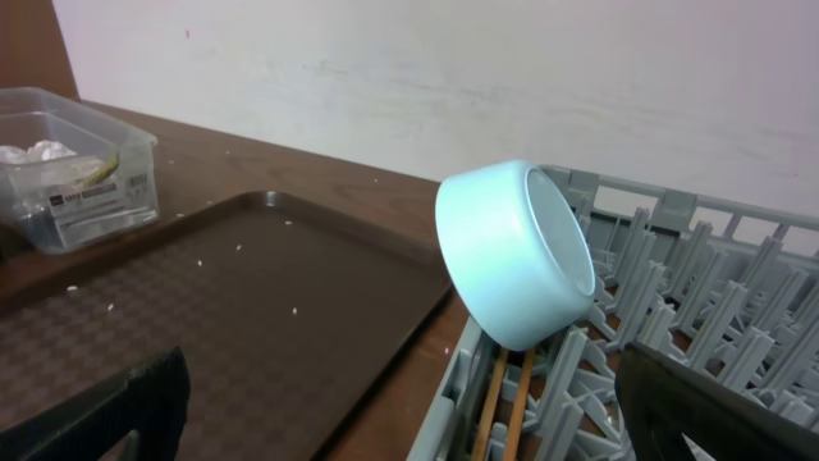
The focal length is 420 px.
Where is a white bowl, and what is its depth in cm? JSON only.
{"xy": [509, 236], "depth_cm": 21.2}
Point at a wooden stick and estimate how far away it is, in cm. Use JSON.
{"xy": [481, 439], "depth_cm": 24.8}
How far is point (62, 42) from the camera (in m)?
0.845
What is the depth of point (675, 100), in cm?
48.7
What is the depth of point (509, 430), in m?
0.254
